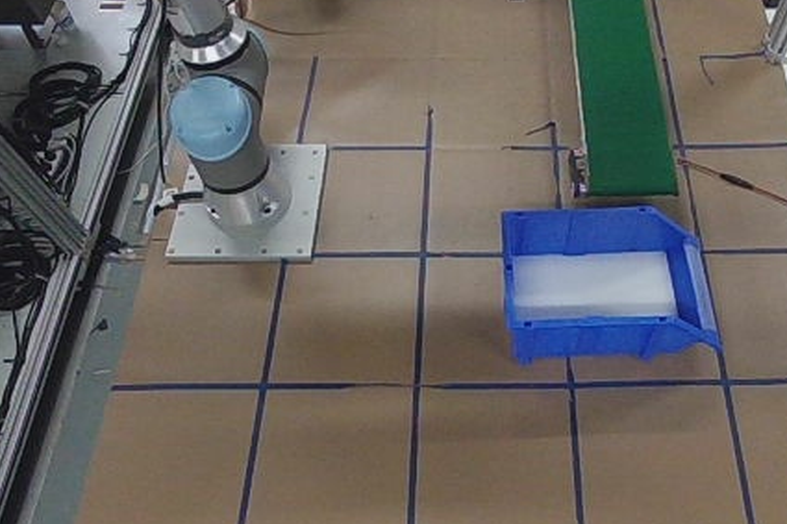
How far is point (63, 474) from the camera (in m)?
1.79
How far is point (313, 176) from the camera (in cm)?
125.5
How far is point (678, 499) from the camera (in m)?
0.97
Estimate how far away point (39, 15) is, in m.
2.32
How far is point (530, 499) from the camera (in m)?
0.98
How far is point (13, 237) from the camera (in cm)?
195.2
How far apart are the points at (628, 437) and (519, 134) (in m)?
0.61
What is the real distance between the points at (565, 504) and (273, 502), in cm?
41.8
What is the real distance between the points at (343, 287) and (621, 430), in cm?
50.8
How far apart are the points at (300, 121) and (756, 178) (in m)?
0.87
